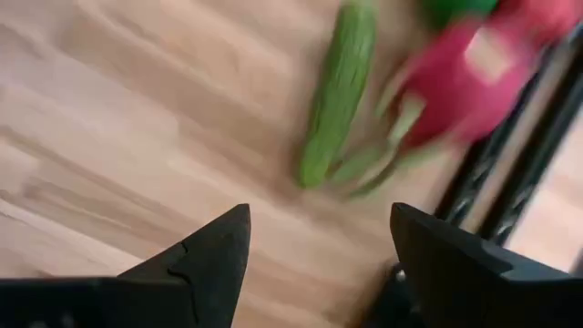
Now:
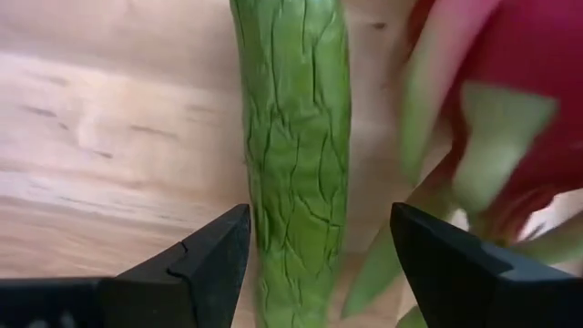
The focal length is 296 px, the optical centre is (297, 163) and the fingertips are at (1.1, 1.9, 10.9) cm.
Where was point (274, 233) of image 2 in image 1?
[317, 131]
